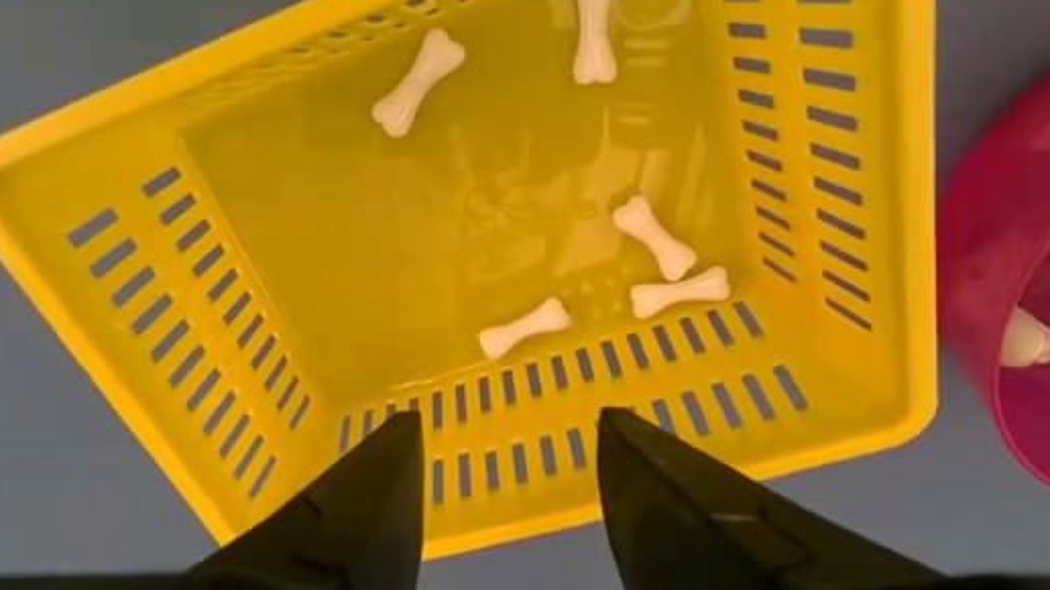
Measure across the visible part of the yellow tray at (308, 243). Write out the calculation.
Physical size ≈ 16.1 cm
Edges: (9, 269), (935, 264)
Apparent size = sqrt((935 - 9)^2 + (269 - 264)^2) = 926 px
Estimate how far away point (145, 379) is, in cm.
13.8
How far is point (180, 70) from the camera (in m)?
0.100
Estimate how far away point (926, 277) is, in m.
0.113
